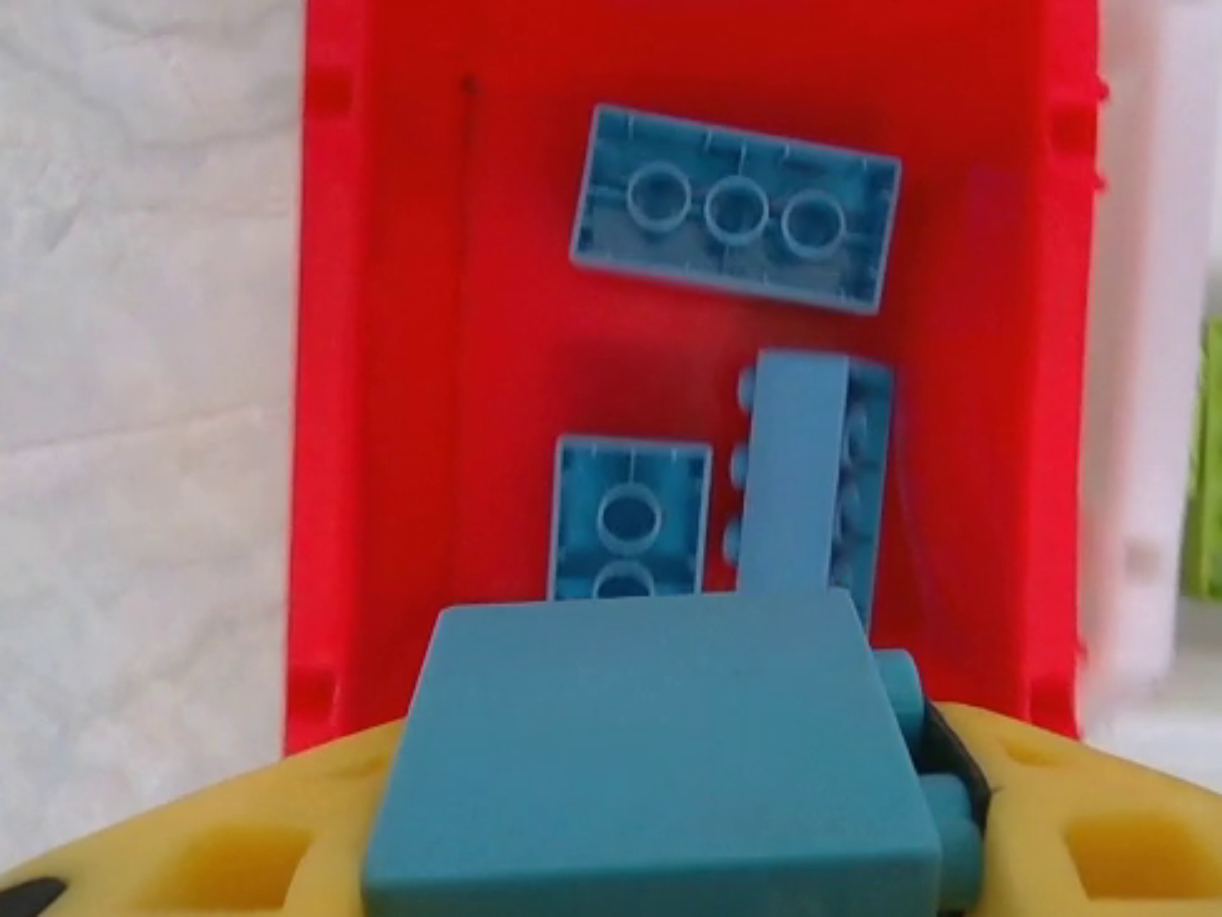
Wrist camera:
The camera sees the teal cube near [657, 797] at a depth of 6.3 centimetres.
Taking its longest dimension, the blue brick near [684, 201] measures about 6.3 centimetres.
The blue brick near [684, 201] is approximately 3.1 centimetres in width.
Measured from the camera, the blue brick near [684, 201] is 19.8 centimetres away.
